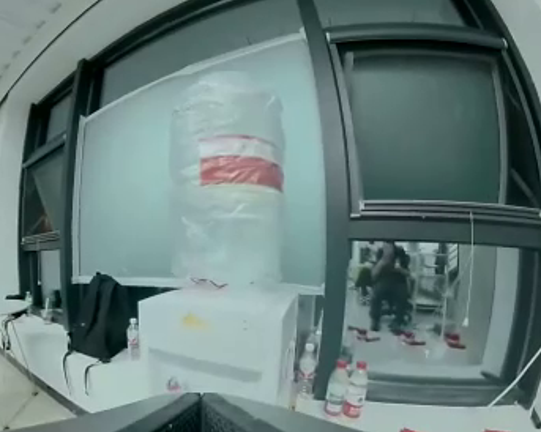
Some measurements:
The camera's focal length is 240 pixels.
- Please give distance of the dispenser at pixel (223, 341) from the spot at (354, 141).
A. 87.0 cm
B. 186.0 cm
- A
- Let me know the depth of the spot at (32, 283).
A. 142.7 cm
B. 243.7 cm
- A
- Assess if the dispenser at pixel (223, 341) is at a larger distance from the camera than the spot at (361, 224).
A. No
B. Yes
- A
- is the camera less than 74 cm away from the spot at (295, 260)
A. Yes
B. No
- B
